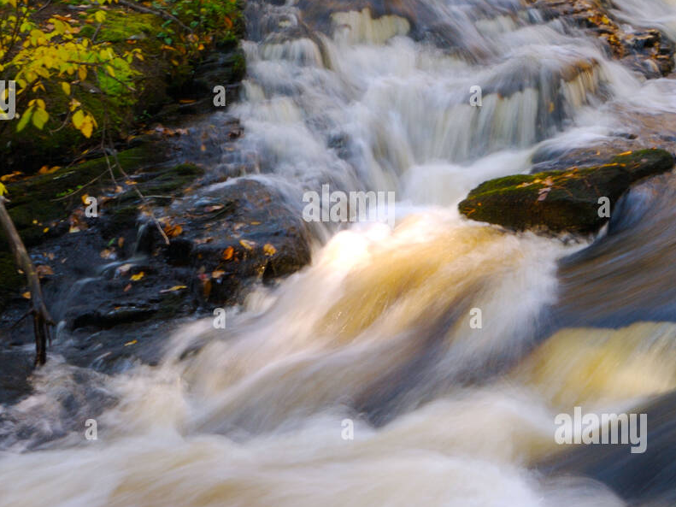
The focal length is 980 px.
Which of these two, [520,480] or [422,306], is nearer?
[520,480]

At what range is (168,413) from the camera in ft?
20.1

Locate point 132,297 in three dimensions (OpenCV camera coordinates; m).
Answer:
(-1.44, 0.31, 6.89)

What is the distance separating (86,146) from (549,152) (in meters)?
3.93

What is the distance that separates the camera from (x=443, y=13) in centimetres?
1028

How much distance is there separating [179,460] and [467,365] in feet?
6.19

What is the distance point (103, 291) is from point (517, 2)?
5.84 meters

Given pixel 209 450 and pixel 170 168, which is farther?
pixel 170 168

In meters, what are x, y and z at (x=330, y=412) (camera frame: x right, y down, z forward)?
(-0.05, 0.99, 6.08)

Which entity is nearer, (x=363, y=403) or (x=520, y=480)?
(x=520, y=480)

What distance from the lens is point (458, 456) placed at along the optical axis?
17.8 feet

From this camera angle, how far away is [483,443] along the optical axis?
5.48m

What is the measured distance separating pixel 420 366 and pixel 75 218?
113 inches

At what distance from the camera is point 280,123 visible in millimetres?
8703

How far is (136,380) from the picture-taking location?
6324mm

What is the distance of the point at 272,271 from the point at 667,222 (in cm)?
295

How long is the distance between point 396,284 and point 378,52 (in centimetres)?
348

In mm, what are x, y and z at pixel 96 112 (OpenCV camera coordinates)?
(-1983, -1157, 8047)

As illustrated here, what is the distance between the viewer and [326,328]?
6.78 metres

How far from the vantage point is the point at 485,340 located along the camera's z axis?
6399 mm

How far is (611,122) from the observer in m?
8.97

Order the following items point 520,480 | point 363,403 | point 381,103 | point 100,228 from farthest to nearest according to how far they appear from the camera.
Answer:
point 381,103 → point 100,228 → point 363,403 → point 520,480

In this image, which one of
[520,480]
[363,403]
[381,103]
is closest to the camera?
[520,480]
